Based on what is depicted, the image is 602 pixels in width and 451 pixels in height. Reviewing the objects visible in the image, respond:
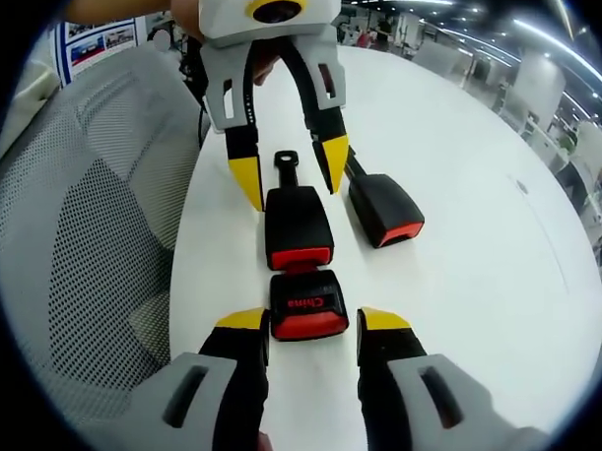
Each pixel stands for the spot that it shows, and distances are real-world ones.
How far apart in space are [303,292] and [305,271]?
22mm

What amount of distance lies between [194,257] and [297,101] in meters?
0.348

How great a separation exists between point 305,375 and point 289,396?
0.069 ft

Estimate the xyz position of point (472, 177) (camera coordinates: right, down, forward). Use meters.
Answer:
(0.290, -0.080, 0.260)

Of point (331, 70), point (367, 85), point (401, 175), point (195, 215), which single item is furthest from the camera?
point (367, 85)

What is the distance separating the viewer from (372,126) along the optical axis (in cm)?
31.3

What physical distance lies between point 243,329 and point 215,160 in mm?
237

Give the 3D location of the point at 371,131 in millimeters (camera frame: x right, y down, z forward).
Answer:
(115, -153, 303)

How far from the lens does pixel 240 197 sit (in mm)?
218

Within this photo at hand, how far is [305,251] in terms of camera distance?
15.1 cm

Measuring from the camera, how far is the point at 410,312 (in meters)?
0.150

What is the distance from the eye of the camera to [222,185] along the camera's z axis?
0.228 meters

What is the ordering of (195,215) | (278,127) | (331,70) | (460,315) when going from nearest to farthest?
(331,70)
(460,315)
(195,215)
(278,127)

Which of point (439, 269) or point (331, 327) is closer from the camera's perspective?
point (331, 327)

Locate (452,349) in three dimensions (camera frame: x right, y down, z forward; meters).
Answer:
(0.135, 0.112, 0.126)

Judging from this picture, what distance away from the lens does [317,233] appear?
156mm

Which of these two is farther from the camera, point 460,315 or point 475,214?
point 475,214

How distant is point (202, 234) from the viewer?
189 millimetres

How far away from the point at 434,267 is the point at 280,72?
0.638 metres

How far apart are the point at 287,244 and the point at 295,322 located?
0.056 m

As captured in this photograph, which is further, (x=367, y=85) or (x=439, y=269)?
(x=367, y=85)

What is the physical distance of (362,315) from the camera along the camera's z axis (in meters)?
0.104

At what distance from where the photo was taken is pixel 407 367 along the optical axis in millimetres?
56
